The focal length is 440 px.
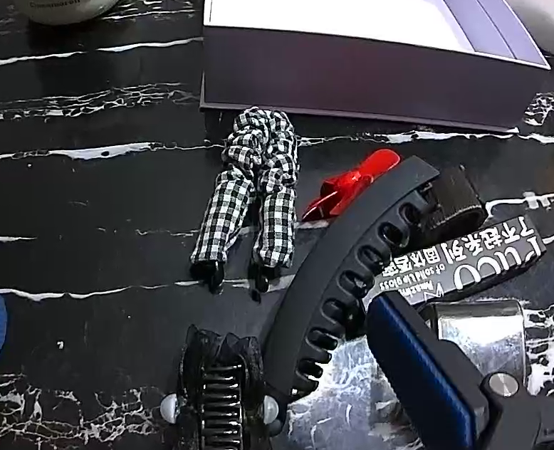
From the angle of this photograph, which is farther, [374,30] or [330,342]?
[374,30]

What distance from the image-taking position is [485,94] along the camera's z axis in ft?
0.804

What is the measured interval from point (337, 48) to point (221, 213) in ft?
0.354

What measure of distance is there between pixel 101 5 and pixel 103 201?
166mm

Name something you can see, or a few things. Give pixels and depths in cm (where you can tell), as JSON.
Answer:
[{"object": "red clip", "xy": [355, 181]}, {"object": "open lilac gift box", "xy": [362, 67], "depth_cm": 22.8}, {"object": "checkered hair tie", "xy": [252, 196]}, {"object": "black marble table", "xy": [56, 224], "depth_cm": 19.7}, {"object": "long black toothed hair clip", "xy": [348, 274], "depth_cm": 17.2}]

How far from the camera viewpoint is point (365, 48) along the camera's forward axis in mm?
216

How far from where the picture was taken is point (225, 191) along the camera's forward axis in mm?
195

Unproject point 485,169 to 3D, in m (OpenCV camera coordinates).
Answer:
(0.134, -0.030, 0.254)

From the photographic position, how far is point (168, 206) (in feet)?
0.697

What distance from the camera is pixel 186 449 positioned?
0.135 m

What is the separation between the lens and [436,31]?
323mm

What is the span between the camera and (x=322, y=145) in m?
0.246

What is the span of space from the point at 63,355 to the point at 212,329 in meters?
0.066

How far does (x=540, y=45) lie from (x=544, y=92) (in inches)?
3.04

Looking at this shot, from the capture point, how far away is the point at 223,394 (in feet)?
0.489

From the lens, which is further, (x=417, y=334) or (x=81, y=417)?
(x=81, y=417)

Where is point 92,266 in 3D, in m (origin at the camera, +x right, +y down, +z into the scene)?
(-0.084, 0.021, 0.190)

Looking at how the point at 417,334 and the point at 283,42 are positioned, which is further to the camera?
the point at 283,42
